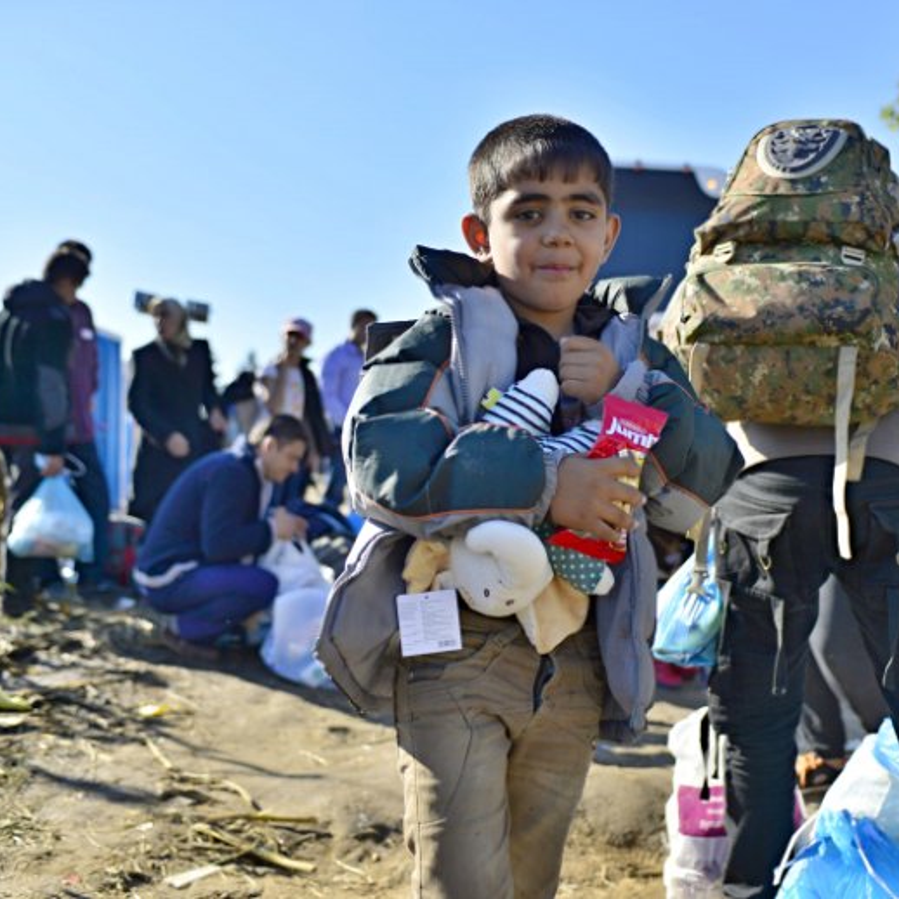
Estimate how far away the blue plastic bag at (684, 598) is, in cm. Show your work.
Edges: (712, 523), (694, 668)
Real size ≈ 40.0 cm
Apparent size = √((712 − 694)² + (668 − 523)²) = 146 px
Focal length ≈ 1080 px
Distance = focal length × real size / apparent size = 1080 × 40.0 / 146 = 295.9 cm
